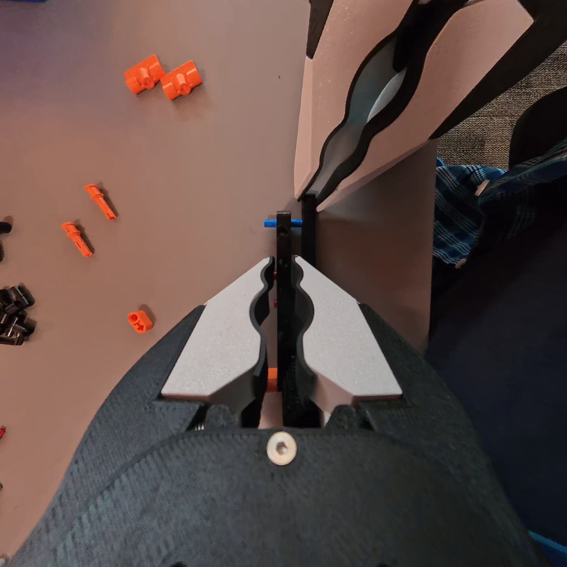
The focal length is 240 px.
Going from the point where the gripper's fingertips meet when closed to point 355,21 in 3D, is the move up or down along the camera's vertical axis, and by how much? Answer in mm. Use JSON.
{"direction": "up", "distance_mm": 78}

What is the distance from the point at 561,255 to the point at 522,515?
11.3cm

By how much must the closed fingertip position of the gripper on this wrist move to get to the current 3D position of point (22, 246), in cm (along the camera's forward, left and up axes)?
(1.5, 18.3, 1.0)

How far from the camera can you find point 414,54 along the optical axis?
0.10 m

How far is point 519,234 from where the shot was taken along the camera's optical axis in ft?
0.50

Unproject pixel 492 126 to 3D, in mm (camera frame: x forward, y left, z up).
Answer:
(841, -740, 554)

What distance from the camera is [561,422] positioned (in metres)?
0.09

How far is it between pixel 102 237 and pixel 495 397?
246 mm

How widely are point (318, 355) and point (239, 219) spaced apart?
4.45 inches

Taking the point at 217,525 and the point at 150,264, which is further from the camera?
the point at 150,264

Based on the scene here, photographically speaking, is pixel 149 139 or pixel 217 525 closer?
pixel 217 525

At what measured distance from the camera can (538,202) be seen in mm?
141

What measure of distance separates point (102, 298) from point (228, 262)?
0.09 m

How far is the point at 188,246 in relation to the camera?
16.0 cm

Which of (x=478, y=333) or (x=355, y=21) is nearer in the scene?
(x=355, y=21)

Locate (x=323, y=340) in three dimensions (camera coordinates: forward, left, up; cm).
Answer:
(7.9, -1.3, -1.9)

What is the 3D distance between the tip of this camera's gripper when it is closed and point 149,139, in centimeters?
12.1

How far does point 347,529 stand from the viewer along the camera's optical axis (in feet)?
0.13

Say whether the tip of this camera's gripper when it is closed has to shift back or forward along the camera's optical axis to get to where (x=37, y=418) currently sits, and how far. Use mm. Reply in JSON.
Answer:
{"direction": "forward", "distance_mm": 20}

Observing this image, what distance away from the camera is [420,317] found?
6.01 inches

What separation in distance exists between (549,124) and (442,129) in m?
0.10

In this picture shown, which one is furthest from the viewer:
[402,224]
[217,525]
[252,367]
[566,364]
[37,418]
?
[37,418]

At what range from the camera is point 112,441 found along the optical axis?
54 millimetres

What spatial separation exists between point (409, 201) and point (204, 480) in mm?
167

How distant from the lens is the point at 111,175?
0.16m

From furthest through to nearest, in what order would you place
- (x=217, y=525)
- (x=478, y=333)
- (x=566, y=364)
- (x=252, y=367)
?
(x=478, y=333)
(x=566, y=364)
(x=252, y=367)
(x=217, y=525)

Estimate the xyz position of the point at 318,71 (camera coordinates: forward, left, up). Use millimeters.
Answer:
(96, -14, 85)
